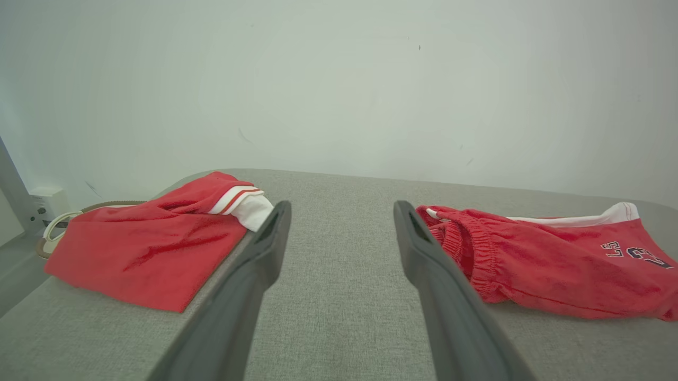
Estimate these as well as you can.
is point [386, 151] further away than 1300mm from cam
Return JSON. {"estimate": false}
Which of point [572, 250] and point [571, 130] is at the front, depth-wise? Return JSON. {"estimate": "point [572, 250]"}
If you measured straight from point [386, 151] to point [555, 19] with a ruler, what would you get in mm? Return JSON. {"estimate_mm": 441}
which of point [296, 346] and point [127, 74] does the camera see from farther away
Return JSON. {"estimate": "point [127, 74]"}
